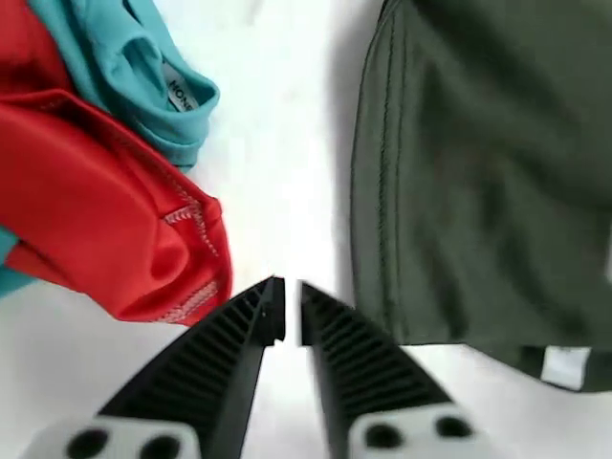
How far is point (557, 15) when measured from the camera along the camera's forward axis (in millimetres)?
154

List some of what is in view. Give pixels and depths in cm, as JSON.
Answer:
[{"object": "teal shirt", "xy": [134, 68], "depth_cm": 14.6}, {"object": "red shirt", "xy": [106, 209], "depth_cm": 14.5}]

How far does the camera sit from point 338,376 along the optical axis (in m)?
0.090

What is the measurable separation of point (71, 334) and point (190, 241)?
7.7 cm

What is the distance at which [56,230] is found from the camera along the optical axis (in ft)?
0.474

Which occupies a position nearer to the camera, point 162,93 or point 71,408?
point 162,93

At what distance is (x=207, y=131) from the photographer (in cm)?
15.8

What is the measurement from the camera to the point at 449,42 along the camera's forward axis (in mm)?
160

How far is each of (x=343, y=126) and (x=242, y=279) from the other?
0.076m

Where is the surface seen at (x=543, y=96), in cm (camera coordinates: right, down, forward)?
(9.2, -4.8, 16.2)

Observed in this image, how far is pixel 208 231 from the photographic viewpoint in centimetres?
16.3

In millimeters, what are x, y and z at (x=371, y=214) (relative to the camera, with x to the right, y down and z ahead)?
(31, -4, 177)

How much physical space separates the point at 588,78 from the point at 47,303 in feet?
0.774

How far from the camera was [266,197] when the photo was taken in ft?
0.578

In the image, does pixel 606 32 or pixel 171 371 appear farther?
pixel 606 32

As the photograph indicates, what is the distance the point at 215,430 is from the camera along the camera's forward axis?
0.077m

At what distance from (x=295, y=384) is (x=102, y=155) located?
0.128m

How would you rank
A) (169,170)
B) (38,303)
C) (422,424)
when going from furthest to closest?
(38,303)
(169,170)
(422,424)
